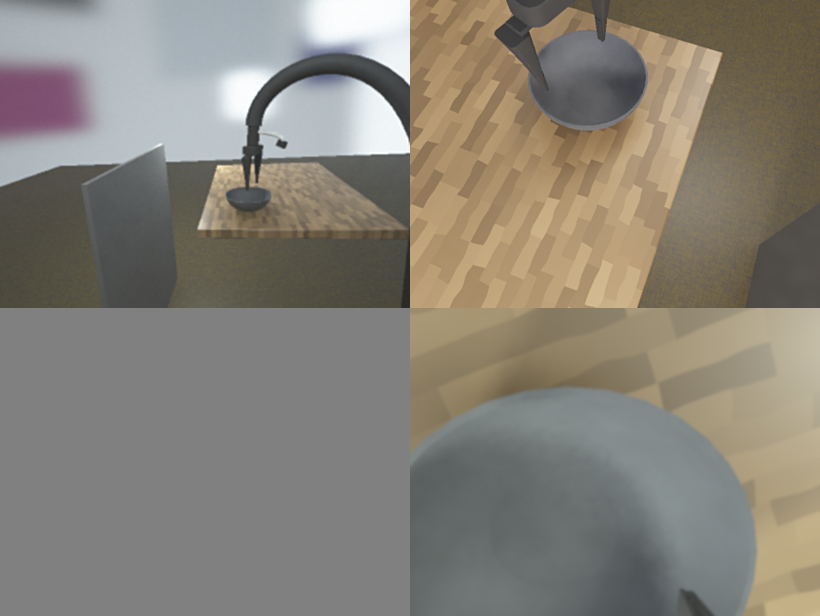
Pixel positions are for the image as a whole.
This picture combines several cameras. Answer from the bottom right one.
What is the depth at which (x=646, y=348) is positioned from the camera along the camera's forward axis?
227 mm

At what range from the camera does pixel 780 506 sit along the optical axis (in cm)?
26.9

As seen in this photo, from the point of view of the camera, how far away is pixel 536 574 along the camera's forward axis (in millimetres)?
248

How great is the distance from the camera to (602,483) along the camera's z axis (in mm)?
239

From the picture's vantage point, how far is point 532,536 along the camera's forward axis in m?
0.241

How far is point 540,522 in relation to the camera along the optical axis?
0.240 m

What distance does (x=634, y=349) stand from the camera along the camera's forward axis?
8.91 inches

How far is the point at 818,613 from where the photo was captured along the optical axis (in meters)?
0.298
